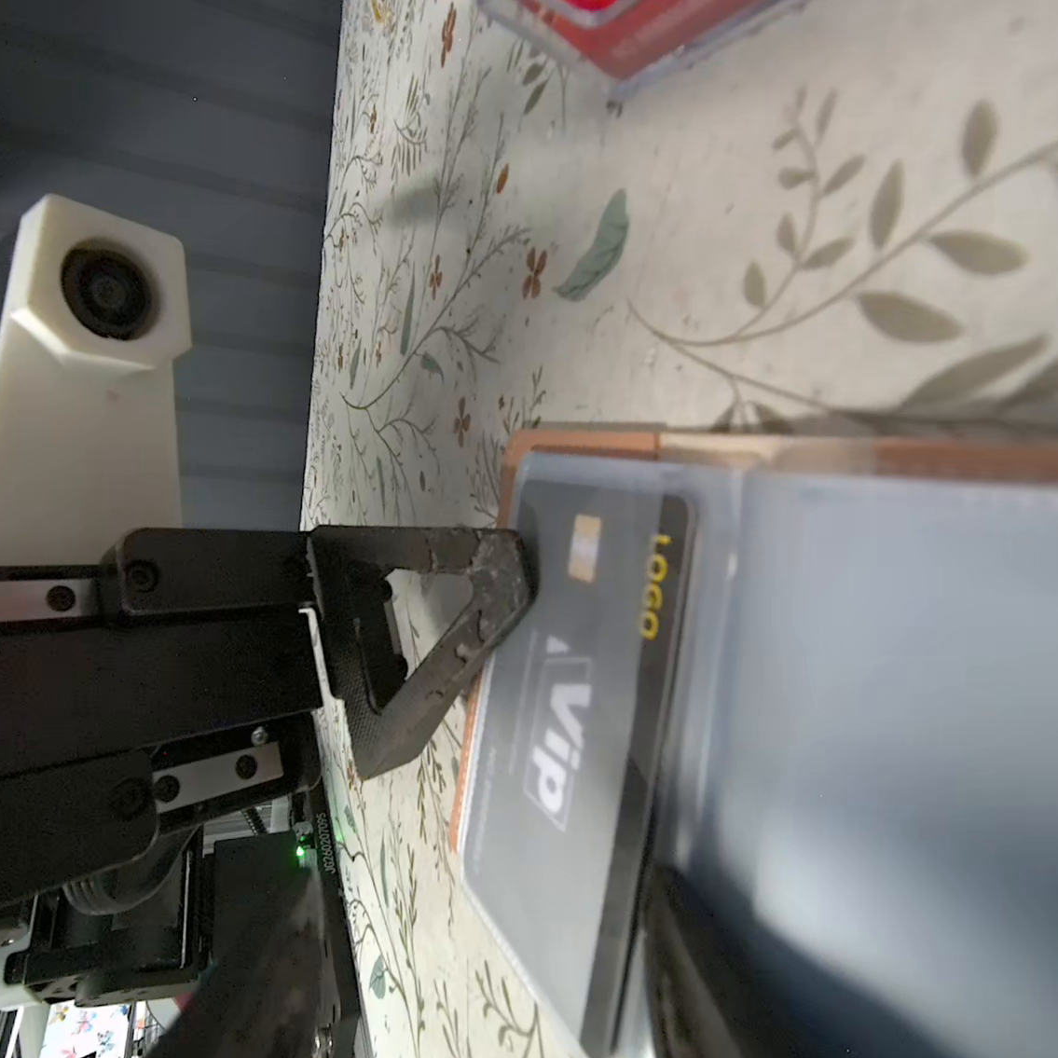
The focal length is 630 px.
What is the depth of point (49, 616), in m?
0.141
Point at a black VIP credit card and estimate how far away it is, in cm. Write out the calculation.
Location: (578, 681)
Endpoints: (531, 983), (607, 489)
Size in the image = sqrt((607 - 531)^2 + (983 - 489)^2) = 500 px
Real size ≈ 9.6 cm
Distance from the camera = focal length * real size / size in the image = 630 * 9.6 / 500 = 12.1 cm
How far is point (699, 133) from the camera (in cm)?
10.2
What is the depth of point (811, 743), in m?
0.071
